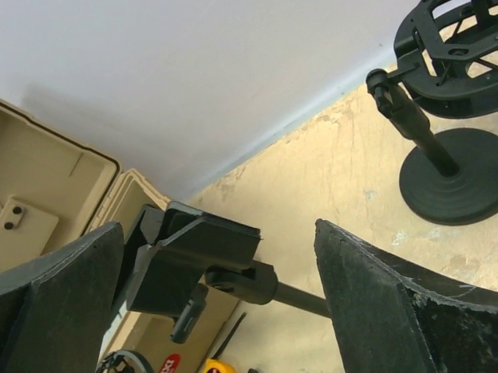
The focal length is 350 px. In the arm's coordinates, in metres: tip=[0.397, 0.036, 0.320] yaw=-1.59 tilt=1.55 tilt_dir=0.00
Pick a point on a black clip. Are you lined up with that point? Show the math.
Black clip: at (195, 257)
Spot straight below the gripper: (463, 372)
Offset right in the picture ≈ -0.015 m
Offset up in the picture ≈ 0.002 m
Picture right, in the arm's axes = (cos(yaw), sin(yaw)) = (cos(-1.59), sin(-1.59)) = (-0.019, -1.000)
Picture up, in the arm's axes = (-sin(yaw), cos(yaw)) = (1.000, -0.019)
Move = offset right × picture right + offset up × picture up = -0.015 × (-0.019, -1.000) + 0.002 × (1.000, -0.019) = (0.002, 0.015) m
Goal = tip + move = (0.397, 0.036) + (0.002, 0.015) = (0.399, 0.051) m
Length of the move = √(0.002² + 0.015²) = 0.015 m
Lined up (within 0.02 m)? 0.015 < 0.02, so yes
